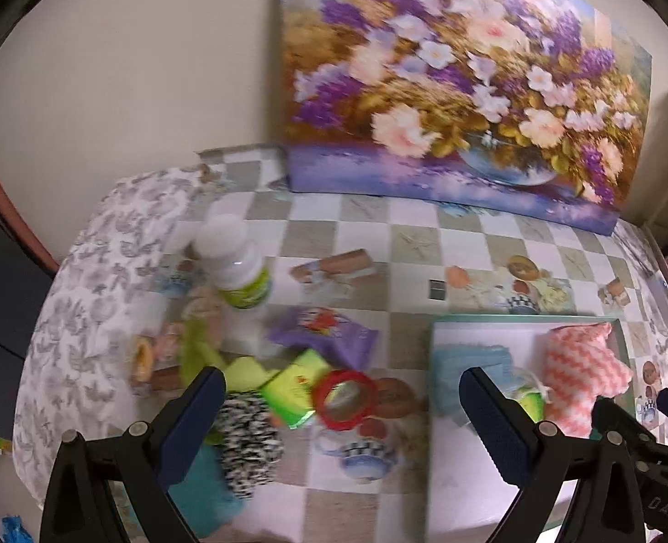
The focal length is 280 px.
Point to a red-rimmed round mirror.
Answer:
(344, 397)

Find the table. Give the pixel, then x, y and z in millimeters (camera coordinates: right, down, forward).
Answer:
(415,244), at (100, -33, 333)

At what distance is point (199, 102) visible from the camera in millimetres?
390

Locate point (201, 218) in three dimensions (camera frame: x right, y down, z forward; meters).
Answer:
(-0.199, -0.082, 0.385)

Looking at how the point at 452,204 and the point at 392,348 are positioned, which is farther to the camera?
the point at 452,204

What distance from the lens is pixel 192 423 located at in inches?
2.89

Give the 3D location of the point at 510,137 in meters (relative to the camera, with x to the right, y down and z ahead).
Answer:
(0.234, -0.184, 0.291)

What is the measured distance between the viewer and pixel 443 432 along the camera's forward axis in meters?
0.212

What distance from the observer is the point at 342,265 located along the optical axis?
12.70 inches

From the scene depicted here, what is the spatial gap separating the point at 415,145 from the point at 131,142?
1.852ft

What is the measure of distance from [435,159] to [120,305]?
474 mm

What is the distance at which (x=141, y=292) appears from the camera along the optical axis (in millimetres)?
318

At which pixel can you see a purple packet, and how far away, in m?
(327,337), 0.233 m

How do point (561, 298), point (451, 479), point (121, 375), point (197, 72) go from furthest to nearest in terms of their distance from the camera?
1. point (197, 72)
2. point (561, 298)
3. point (121, 375)
4. point (451, 479)

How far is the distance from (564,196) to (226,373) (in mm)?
509

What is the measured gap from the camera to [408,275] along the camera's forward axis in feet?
1.015

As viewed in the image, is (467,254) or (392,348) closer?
(392,348)

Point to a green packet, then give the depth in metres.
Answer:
(296, 391), 0.222 metres

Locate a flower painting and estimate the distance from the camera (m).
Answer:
(470,90), 0.265 m

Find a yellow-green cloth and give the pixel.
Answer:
(200, 359)

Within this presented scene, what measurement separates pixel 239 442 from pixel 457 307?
255mm

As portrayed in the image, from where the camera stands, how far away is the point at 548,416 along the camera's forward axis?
0.181 m

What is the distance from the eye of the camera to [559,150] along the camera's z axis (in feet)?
0.916
